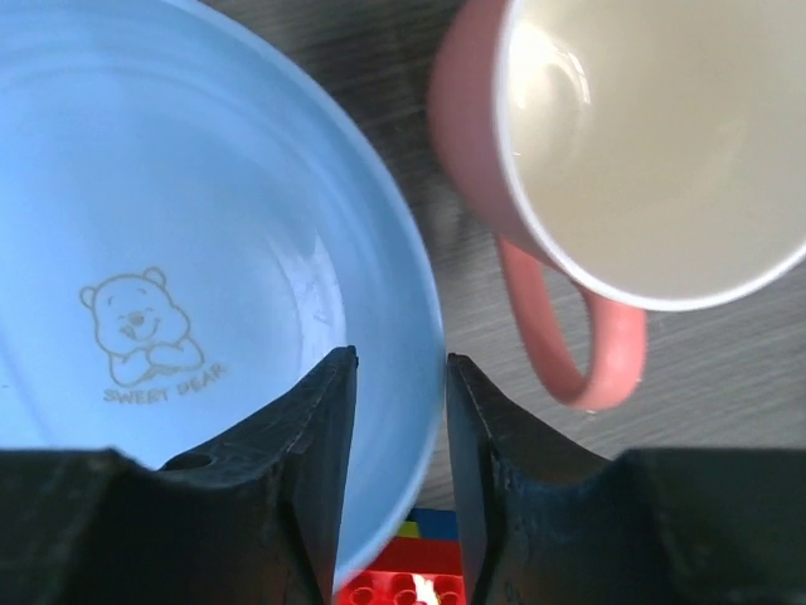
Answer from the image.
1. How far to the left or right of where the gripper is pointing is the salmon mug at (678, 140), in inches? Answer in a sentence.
Measured sideways from the fingers, the position of the salmon mug at (678, 140) is 3.1 inches right.
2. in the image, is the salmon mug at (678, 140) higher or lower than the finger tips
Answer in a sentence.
In the image, the salmon mug at (678, 140) appears higher than the finger tips.
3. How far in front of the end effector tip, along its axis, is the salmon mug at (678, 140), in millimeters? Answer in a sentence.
Projected onto the approach axis, the distance from the fingertips to the salmon mug at (678, 140) comes to 52 millimeters.
